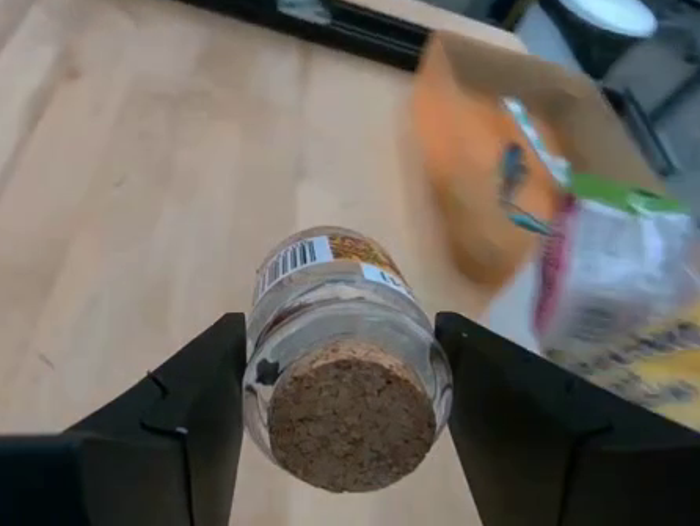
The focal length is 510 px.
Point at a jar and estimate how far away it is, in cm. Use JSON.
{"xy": [347, 352], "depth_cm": 8.1}
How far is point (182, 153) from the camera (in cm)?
37.3
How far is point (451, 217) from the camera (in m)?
0.406
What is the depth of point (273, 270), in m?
0.111
